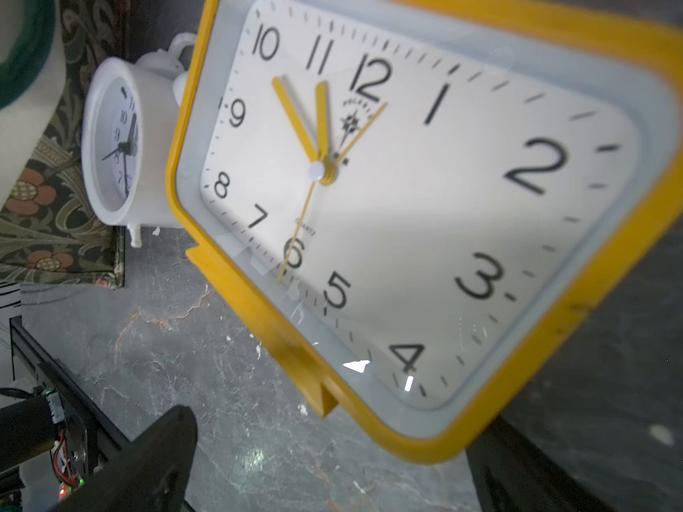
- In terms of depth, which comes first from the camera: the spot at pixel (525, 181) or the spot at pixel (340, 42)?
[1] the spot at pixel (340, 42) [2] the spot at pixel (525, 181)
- 2
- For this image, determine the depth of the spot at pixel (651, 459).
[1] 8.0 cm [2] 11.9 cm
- 1
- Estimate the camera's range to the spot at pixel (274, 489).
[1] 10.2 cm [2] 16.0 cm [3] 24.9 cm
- 2
